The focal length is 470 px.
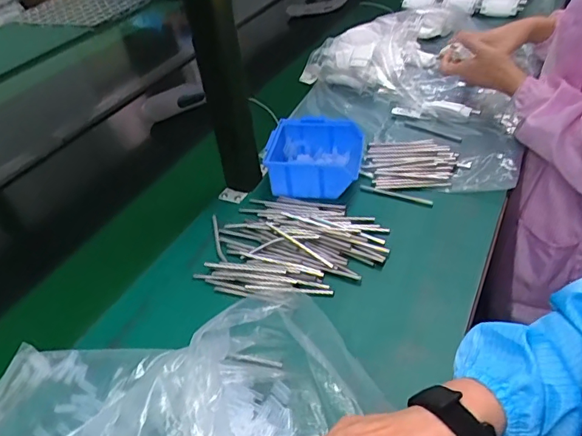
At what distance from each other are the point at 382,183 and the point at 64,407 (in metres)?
0.497

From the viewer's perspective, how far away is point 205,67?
60.6cm

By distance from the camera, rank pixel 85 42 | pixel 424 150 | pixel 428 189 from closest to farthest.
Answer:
1. pixel 428 189
2. pixel 424 150
3. pixel 85 42

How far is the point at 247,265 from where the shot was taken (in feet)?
1.945

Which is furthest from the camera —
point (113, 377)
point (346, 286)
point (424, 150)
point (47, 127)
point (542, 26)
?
point (47, 127)

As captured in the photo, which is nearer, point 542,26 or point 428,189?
point 428,189

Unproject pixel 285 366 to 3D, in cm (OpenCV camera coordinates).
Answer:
(-0.6, 15.3, 48.6)

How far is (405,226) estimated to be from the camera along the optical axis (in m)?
0.631

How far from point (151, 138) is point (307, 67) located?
368mm

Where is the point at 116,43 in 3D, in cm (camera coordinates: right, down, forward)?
(-57.8, -57.8, 156.1)

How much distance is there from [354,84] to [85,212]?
2.984 ft

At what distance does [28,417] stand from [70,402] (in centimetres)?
3.8

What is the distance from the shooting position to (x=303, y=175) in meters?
0.671

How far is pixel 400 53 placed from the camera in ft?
3.031

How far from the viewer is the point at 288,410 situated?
0.451 meters

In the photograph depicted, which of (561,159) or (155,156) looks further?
(155,156)

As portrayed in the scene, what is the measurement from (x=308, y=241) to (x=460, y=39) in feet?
1.605

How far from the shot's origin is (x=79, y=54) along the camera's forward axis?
1594 mm

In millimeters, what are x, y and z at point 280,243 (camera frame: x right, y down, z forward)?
(-14, 33, 605)

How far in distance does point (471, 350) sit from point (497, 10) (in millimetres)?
1143

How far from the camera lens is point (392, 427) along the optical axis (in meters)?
0.351

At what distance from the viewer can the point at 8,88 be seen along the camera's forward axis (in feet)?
5.646

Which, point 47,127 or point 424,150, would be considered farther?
point 47,127
